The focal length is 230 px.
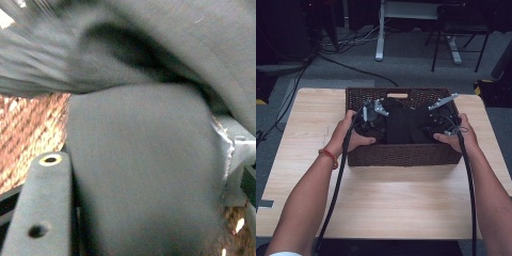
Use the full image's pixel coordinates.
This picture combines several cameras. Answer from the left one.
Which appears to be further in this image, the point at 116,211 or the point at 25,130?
the point at 25,130

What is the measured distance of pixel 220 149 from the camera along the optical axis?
8.3 centimetres

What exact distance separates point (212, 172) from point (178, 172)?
0.013 meters

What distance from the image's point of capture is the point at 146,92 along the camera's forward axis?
0.092 m

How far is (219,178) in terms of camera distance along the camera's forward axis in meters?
0.082

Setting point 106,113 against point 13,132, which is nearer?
point 106,113

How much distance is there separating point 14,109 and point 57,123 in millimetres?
57

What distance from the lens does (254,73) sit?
0.095 m

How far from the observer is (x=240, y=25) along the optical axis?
0.092 m

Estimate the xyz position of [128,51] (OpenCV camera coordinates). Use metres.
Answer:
(0.000, -0.031, 0.093)

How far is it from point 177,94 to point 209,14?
3.3cm

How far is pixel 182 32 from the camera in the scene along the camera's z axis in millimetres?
86

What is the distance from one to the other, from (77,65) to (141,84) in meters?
0.027

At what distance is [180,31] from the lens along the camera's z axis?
0.085 metres

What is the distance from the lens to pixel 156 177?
77 millimetres

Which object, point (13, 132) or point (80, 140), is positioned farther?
point (13, 132)

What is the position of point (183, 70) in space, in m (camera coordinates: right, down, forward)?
(0.022, -0.023, 0.091)
